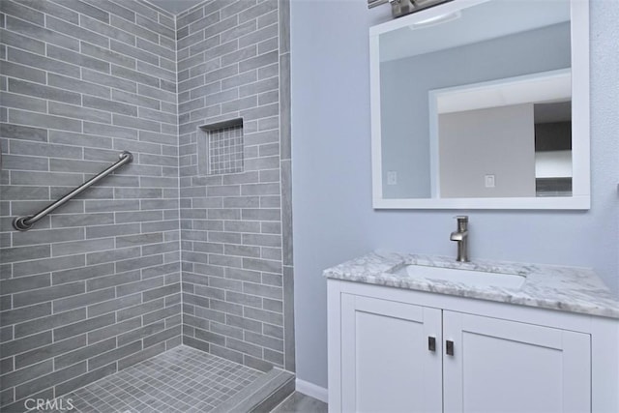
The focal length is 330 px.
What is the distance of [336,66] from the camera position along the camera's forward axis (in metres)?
1.79

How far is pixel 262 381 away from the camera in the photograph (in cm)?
184

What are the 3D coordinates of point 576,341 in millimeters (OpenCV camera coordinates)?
(731, 370, 905)

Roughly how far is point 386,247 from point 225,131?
142 centimetres

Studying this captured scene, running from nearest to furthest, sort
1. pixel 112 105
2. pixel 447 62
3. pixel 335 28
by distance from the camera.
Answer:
pixel 447 62 < pixel 335 28 < pixel 112 105

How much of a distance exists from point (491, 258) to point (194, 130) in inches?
80.3

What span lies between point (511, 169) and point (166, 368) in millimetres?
2246

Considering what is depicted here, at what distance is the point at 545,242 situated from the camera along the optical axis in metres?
1.30

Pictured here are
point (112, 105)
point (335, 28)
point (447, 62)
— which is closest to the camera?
point (447, 62)

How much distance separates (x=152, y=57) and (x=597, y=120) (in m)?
2.55

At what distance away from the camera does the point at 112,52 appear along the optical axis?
6.92 ft

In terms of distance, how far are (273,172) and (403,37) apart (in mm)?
999

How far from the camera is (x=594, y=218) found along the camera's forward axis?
3.97 ft

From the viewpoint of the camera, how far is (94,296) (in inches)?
79.3

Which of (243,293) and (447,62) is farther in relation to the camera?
(243,293)

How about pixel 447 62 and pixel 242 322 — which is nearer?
pixel 447 62

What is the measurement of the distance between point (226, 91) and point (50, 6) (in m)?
1.01

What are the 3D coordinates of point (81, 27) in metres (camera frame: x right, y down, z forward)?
(-1.35, -1.06, 1.96)

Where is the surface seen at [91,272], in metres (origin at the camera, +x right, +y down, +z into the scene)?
(-1.32, 0.40, 2.00)

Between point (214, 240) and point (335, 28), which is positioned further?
point (214, 240)

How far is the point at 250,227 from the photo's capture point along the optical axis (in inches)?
83.0

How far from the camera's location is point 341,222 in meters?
1.79

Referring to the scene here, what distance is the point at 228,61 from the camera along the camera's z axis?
218cm
